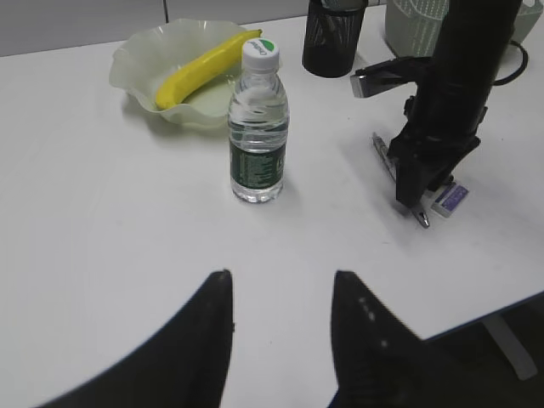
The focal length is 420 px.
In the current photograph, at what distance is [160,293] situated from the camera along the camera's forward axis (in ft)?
1.237

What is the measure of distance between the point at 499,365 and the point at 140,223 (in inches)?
38.53

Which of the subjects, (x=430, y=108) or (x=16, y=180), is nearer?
(x=430, y=108)

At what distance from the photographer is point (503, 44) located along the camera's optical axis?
31.4cm

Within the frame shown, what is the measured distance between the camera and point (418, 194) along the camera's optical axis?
0.408 meters

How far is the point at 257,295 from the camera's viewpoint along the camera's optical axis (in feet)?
1.250

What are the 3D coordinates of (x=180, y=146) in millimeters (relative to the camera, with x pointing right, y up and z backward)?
(-111, 50, -504)

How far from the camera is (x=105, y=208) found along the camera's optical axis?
436 millimetres

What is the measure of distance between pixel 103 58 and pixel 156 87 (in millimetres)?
116

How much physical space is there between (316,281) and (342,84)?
0.325m

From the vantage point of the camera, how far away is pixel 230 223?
0.432 m

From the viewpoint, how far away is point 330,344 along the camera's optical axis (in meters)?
0.355

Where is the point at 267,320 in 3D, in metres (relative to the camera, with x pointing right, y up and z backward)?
(-0.004, -0.115, -0.366)

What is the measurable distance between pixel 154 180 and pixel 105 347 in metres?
0.184

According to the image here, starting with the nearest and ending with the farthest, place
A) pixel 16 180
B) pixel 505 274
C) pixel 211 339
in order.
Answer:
pixel 211 339 < pixel 505 274 < pixel 16 180

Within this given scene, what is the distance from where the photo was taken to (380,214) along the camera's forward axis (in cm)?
45.2

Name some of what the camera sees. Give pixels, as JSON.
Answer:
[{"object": "black mesh pen holder", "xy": [331, 43]}]

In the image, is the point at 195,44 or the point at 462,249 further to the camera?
the point at 195,44
